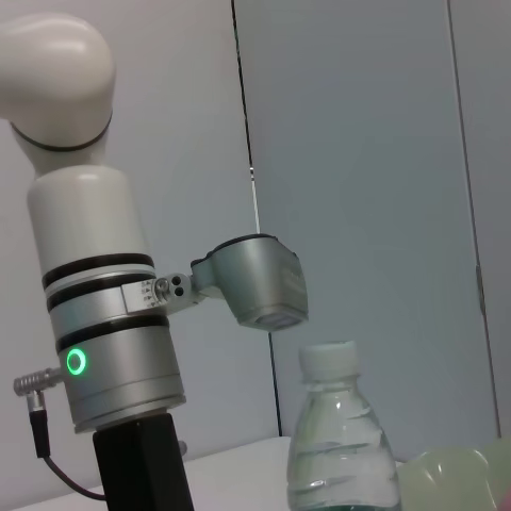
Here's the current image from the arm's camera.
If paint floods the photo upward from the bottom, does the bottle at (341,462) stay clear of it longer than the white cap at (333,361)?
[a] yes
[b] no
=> b
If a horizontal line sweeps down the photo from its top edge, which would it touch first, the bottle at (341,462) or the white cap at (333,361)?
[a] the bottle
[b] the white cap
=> b
